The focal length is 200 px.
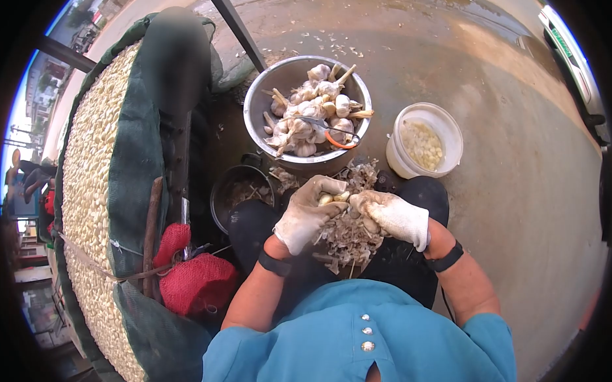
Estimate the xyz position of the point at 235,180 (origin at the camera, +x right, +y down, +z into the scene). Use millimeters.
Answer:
(-313, -49, 858)

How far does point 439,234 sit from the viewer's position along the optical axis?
23.6 cm

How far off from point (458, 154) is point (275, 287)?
27.34 inches

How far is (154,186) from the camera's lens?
354mm

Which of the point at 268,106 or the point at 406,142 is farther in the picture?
the point at 406,142

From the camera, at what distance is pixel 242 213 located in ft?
1.351

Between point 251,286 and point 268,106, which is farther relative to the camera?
point 268,106

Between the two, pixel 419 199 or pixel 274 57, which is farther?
pixel 274 57

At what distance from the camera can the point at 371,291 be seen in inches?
13.38

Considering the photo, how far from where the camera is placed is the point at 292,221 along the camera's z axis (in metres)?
0.303

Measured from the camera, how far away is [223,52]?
1030 millimetres

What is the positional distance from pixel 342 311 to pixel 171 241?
36.8cm

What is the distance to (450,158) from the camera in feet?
1.951

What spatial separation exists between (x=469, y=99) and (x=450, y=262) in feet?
3.547

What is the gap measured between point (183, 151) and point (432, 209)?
594 mm

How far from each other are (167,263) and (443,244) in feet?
1.748

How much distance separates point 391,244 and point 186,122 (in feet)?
1.960

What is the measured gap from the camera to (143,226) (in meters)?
0.330

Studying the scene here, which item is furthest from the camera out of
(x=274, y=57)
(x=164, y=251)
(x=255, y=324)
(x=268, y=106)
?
(x=274, y=57)

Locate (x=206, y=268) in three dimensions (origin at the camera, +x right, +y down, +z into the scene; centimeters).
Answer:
(-21.6, 16.8, 37.5)

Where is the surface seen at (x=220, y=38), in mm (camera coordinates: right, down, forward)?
(-624, -1113, 1050)

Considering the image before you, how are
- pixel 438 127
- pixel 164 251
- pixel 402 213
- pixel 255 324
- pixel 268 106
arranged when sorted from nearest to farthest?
pixel 402 213 < pixel 255 324 < pixel 164 251 < pixel 268 106 < pixel 438 127

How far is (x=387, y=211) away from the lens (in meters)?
0.267
